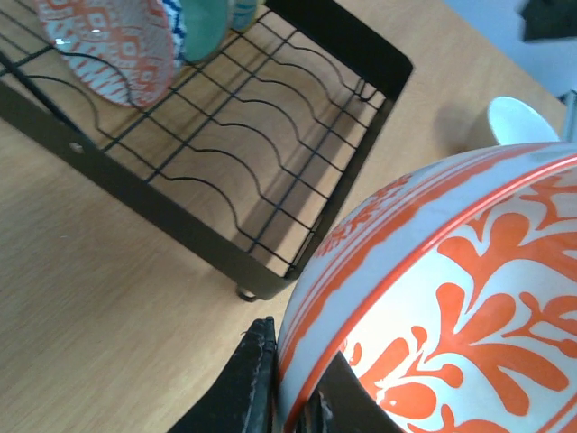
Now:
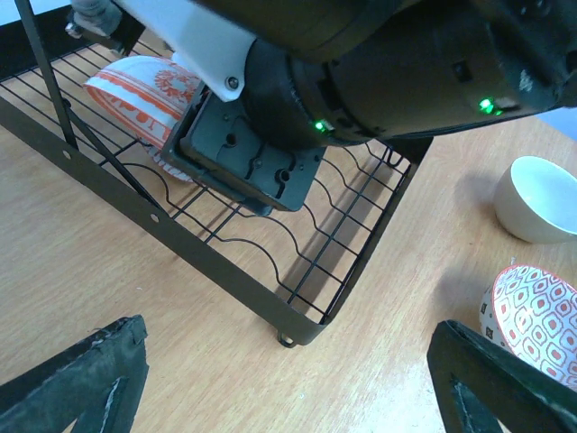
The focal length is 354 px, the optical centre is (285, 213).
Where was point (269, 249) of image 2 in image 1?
[226, 190]
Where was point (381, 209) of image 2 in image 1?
[354, 148]
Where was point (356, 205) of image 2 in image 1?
[326, 141]
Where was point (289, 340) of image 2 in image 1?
[250, 294]
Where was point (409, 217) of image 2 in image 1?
[381, 158]
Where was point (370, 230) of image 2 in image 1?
[341, 171]
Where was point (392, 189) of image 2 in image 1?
[365, 126]
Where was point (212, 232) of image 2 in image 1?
[156, 168]
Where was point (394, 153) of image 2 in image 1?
[368, 85]
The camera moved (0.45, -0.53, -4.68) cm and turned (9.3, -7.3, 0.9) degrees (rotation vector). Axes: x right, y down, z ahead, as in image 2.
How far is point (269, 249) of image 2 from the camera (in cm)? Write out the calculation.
In image 1: (226, 190)
Lens distortion: small
Corrected for the turn = (226, 190) rotated by (-9.3, 7.3, -0.9) degrees = (272, 248)
Parallax in x = 272 − 269 = 3 px, too small to triangulate
Depth ≈ 34.5 cm
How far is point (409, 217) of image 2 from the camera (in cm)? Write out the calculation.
In image 1: (381, 158)
Lens distortion: small
Corrected for the turn = (381, 158) rotated by (-9.3, 7.3, -0.9) degrees = (429, 213)
Parallax in x = 429 − 409 = 20 px
Pixels from centre = 429 − 285 = 144 px
Depth = (focal length × move right − pixels from centre × move ahead) / parallax = (354 × 0.45 − 144 × (-4.68)) / 20 = (159.3 − (-673.92)) / 20 = 833.22 / 20 = 41.7 cm
